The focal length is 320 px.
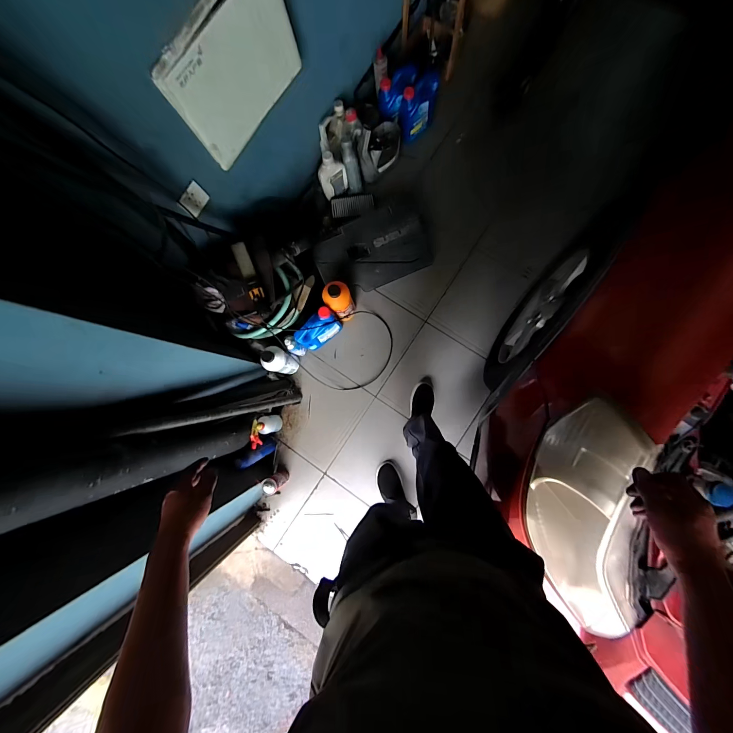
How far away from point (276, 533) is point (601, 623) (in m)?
1.141

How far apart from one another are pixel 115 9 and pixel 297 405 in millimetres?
1211

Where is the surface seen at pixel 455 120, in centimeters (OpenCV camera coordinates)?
(39.3, -109.0, 140.5)

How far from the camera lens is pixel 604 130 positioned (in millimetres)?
1705

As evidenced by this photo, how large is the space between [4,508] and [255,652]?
1299 mm

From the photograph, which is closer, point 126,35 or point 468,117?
point 126,35

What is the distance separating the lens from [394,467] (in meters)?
1.354

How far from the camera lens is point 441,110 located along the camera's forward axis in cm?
138.5

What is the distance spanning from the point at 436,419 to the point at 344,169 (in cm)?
114.4

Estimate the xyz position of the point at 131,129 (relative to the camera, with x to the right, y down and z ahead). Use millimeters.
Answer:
(-549, -554, 740)

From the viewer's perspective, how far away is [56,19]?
0.570m

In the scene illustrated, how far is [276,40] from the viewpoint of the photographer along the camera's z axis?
866 mm

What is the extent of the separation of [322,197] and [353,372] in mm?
788

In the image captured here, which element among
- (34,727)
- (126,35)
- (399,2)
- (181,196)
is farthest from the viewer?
(399,2)

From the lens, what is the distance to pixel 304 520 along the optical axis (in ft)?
4.494

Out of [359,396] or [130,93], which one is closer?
[130,93]

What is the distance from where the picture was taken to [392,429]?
4.536 ft

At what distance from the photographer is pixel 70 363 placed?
0.580 meters

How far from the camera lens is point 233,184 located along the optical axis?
3.472 feet

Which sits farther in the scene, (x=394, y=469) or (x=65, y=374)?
(x=394, y=469)

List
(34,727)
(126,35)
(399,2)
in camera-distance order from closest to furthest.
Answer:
(34,727)
(126,35)
(399,2)

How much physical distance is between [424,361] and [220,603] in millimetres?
1345

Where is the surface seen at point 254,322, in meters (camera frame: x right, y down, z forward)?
(-0.399, -0.159, 1.132)
